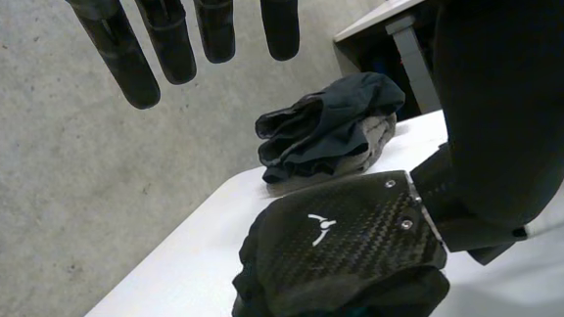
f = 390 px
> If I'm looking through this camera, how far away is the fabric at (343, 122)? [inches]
about 22.6 inches
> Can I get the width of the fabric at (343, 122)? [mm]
about 130 millimeters
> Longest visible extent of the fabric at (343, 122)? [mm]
about 230 millimeters
